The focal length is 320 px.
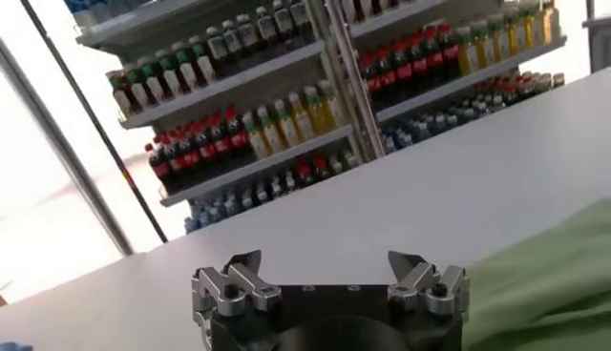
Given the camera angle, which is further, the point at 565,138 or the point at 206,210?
the point at 206,210

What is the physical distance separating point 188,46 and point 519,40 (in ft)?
4.45

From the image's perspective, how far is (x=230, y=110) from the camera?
1.41 metres

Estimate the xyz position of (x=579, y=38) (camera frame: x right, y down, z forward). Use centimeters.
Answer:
(157.1, -81.5, 179.5)

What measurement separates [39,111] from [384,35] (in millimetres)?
1875

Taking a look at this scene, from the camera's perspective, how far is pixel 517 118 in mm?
580

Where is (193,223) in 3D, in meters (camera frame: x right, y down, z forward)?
(-0.504, 0.193, 1.412)

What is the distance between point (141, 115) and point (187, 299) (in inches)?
40.48

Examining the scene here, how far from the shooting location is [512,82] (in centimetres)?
141.4

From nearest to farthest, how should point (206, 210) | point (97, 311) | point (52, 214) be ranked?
point (97, 311), point (206, 210), point (52, 214)

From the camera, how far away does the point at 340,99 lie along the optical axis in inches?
51.19

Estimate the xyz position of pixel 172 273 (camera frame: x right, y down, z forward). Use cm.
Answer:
(-22.4, 15.5, 52.6)

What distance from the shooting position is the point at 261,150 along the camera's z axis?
1.32m

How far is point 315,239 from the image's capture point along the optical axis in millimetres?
460

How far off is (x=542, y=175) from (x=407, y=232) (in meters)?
0.19

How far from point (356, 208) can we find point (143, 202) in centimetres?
104.8

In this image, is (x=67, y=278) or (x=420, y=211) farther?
(x=67, y=278)

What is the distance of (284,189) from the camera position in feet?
4.58

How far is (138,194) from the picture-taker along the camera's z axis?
1239 millimetres

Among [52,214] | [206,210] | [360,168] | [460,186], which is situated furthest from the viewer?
[52,214]

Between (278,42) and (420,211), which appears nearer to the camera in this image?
(420,211)

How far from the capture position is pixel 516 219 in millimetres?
345

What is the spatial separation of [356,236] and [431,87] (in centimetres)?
112.9
